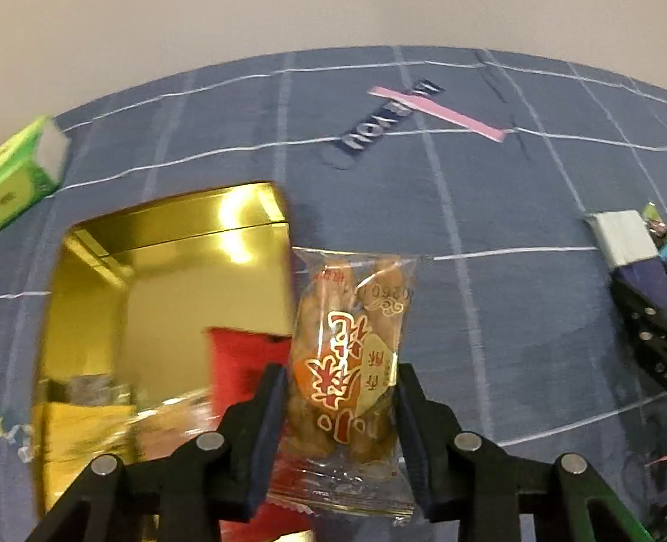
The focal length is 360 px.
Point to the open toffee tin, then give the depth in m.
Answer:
(109, 293), 0.243 m

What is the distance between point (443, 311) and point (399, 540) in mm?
143

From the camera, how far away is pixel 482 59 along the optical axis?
350 mm

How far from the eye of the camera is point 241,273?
0.794 feet

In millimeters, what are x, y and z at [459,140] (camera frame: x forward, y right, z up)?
(286, 109, 113)

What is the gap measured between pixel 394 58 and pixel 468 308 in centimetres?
29.8

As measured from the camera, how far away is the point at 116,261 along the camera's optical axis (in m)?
0.254

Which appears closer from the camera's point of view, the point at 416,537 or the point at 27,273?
the point at 416,537

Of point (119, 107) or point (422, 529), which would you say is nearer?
point (422, 529)

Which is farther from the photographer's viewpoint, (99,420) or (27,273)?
(27,273)

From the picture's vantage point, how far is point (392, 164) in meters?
0.278

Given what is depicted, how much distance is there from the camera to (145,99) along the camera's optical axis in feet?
1.200

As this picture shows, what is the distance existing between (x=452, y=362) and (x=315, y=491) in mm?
133

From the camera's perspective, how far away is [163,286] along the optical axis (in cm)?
24.2

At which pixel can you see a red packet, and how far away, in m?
[243, 361], 0.176 m

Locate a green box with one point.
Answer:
[14, 180]

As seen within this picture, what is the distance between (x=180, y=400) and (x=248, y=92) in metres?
0.304

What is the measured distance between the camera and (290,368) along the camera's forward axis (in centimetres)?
11.2

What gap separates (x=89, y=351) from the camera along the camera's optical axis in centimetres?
21.9

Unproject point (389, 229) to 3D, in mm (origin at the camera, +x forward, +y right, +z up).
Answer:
(250, 39, 29)
